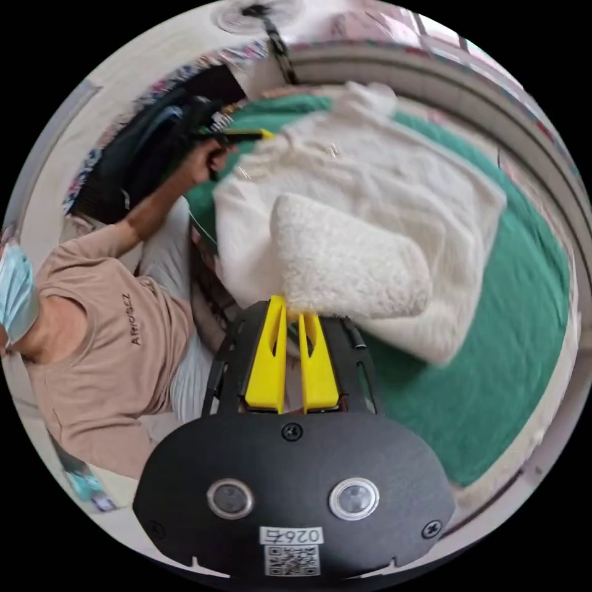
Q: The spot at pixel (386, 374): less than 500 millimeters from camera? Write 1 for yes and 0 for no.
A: 1
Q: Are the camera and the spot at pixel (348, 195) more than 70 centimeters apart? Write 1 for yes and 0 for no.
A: 0
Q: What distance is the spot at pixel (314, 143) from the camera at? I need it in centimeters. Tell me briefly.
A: The spot at pixel (314, 143) sits 37.5 centimeters from the camera.
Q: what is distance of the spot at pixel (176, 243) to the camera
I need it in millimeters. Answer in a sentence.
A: The distance between the lens and the spot at pixel (176, 243) is 438 millimeters.
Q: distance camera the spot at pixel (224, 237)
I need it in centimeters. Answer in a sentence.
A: The estimated depth of the spot at pixel (224, 237) from the camera is 32.1 centimeters.
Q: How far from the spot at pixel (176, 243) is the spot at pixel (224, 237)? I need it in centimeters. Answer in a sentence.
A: Taking depth into account, the spot at pixel (224, 237) and the spot at pixel (176, 243) are 25.5 centimeters apart.
